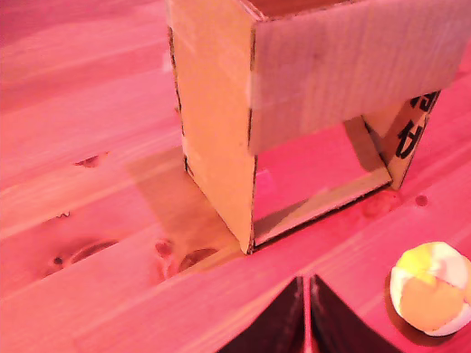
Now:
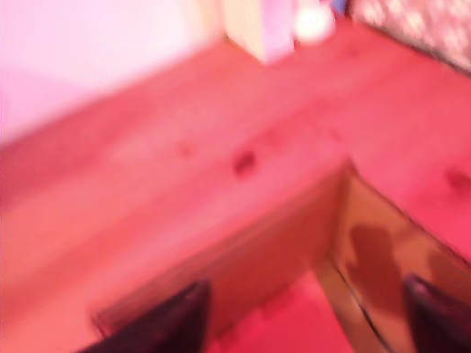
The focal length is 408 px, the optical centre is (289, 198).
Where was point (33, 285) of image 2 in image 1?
[67, 77]
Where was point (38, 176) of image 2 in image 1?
[78, 14]
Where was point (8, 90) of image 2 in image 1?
out of view
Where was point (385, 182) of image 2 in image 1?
hidden
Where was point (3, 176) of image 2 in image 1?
[46, 10]
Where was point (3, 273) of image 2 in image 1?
[40, 66]
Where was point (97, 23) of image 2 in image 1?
out of view
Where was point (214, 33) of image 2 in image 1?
out of view
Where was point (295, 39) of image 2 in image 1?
out of view
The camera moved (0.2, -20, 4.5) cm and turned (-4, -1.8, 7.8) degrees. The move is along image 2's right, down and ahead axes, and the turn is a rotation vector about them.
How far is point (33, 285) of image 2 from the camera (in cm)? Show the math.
Match in image 1: (67, 77)
Lens distortion: small
Without the rotation = (67, 77) rotated by (4, 1.8, -7.8) degrees = (63, 79)
Parallax in y = 79 - 285 = -206 px
Pixels from centre = 79 - 198 = -119 px
Depth = (focal length * move down - pixels from centre * move ahead) / parallax = (408 * (-20) - (-119) * 4.5) / (-206) = (-8160 - (-535.5)) / (-206) = -7624.5 / (-206) = 37.0 cm
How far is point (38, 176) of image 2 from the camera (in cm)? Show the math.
Match in image 1: (78, 14)
Lens distortion: small
Without the rotation = (78, 14) rotated by (4, 1.8, -7.8) degrees = (62, 13)
Parallax in y = 13 - 176 = -163 px
Pixels from centre = 13 - 198 = -185 px
Depth = (focal length * move down - pixels from centre * move ahead) / parallax = (408 * (-20) - (-185) * 4.5) / (-163) = (-8160 - (-832.5)) / (-163) = -7327.5 / (-163) = 45.0 cm
